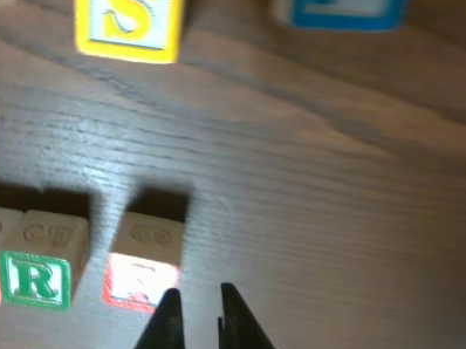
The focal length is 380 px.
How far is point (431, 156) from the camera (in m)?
0.156
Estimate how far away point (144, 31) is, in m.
0.111
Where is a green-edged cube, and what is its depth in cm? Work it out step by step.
Location: (35, 275)
Opposite edges: (0, 276), (69, 285)
Span in pixels = sqrt((69 - 0)^2 + (285 - 276)^2) = 70 px
Actual span: about 2.9 cm
Depth = focal length * actual span / span in pixels = 380 * 2.9 / 70 = 15.7 cm
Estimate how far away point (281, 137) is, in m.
0.156
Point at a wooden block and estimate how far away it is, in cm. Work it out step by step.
Location: (144, 258)
Opposite edges: (135, 309), (154, 216)
Span in pixels = sqrt((154 - 135)^2 + (309 - 216)^2) = 95 px
Actual span: about 4.1 cm
Depth = focal length * actual span / span in pixels = 380 * 4.1 / 95 = 16.4 cm
